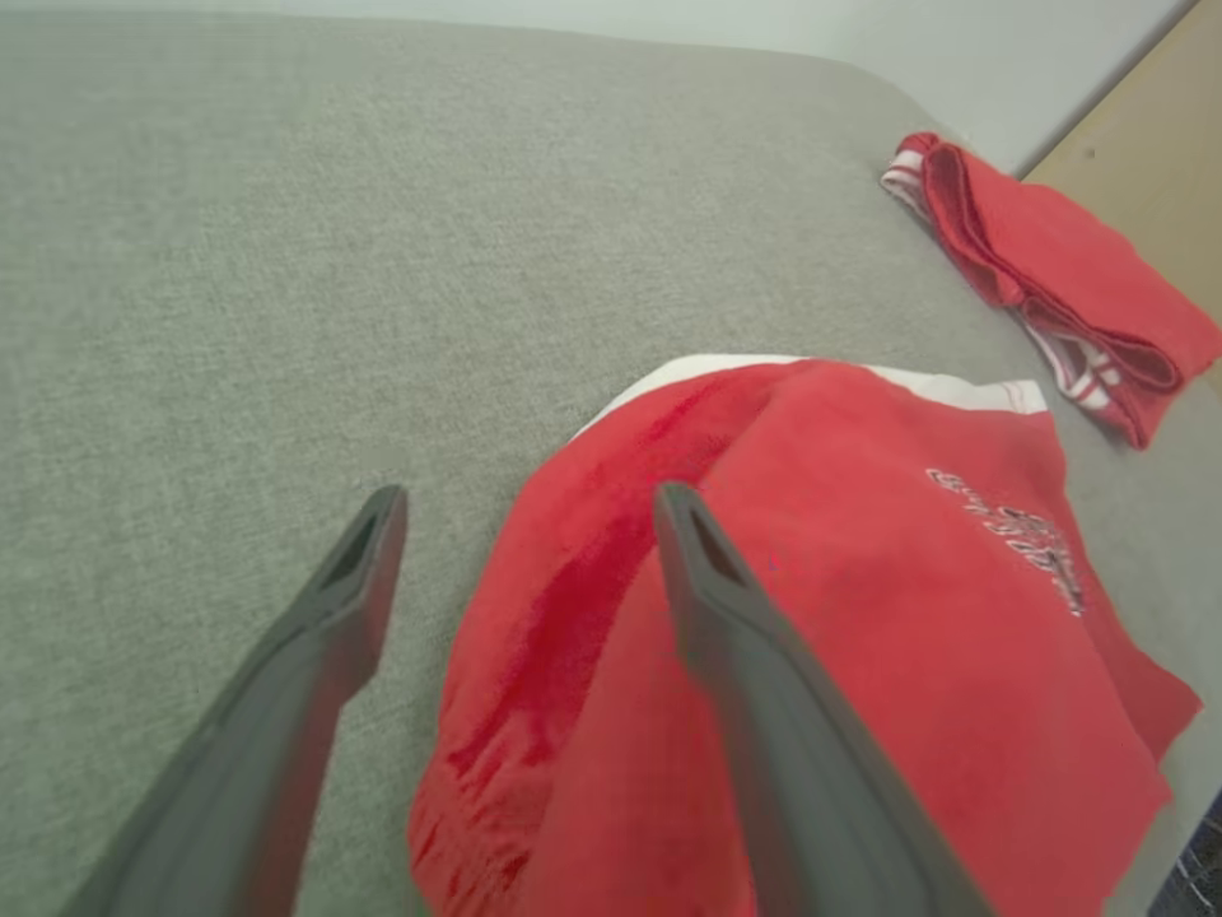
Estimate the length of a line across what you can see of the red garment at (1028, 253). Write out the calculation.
True size ~ 17.7 cm
Edges: (906, 138), (1177, 392)
Size in the image = sqrt((1177 - 906)**2 + (392 - 138)**2) = 371 px
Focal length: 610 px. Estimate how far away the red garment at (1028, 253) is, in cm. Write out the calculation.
Distance = focal length * true size / size in the image = 610 * 17.7 / 371 = 29.1 cm
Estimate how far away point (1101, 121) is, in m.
0.891
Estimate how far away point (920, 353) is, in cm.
25.3
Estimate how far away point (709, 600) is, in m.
0.081
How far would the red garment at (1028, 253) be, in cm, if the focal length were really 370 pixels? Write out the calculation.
Distance = focal length * true size / size in the image = 370 * 17.7 / 371 = 17.7 cm
